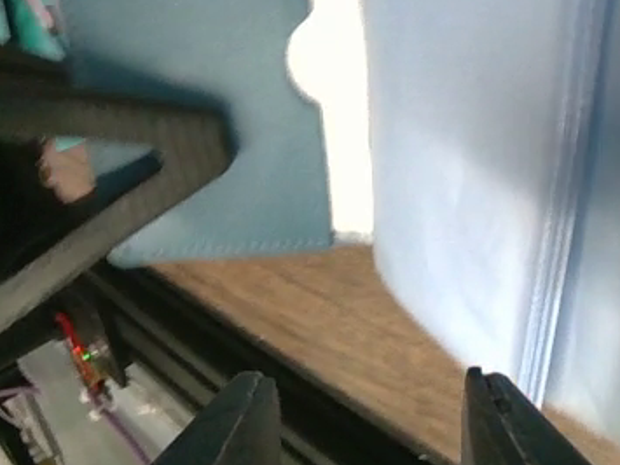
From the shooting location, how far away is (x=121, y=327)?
16.67 inches

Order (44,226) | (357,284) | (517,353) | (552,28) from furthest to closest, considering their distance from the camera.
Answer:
(357,284)
(44,226)
(517,353)
(552,28)

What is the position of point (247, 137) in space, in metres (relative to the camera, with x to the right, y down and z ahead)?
(-0.015, -0.023, 0.162)

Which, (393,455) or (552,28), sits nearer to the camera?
(552,28)

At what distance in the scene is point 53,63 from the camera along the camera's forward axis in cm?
16.9

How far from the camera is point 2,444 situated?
136.4cm

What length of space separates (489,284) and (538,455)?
5.6 centimetres

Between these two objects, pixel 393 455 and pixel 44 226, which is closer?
pixel 44 226

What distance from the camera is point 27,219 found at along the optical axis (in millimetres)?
181

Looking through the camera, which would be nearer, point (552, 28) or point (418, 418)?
point (552, 28)

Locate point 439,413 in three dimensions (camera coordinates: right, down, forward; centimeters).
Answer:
(3.8, 5.2, 20.2)

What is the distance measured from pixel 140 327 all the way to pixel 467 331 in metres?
0.29

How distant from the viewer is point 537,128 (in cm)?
9.9

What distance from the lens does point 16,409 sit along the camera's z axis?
1.13 meters

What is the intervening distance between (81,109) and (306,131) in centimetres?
5.1

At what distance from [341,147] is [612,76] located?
3.25 inches

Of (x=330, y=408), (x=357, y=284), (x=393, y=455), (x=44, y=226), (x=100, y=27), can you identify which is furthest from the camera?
(x=330, y=408)

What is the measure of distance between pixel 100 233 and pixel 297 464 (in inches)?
6.82

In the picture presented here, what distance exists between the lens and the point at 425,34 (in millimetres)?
115

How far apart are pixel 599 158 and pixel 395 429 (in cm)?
15.4

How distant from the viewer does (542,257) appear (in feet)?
0.36

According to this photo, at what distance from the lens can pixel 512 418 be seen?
7.7cm

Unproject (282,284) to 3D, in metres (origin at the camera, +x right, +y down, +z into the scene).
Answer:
(-0.009, 0.017, 0.240)
